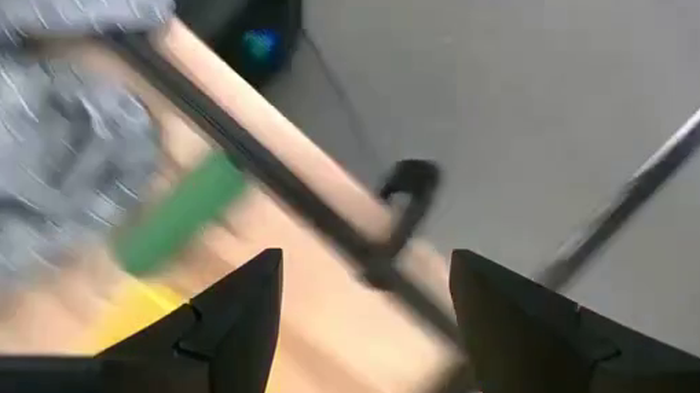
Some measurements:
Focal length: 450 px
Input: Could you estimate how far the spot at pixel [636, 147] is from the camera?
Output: 1302 millimetres
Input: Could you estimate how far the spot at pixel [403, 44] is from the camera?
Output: 1200 millimetres
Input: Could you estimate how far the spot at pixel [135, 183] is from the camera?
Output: 322 millimetres
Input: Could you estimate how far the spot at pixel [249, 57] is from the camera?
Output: 852 millimetres
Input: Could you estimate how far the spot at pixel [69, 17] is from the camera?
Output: 295 millimetres
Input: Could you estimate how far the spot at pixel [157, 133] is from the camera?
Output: 324 millimetres
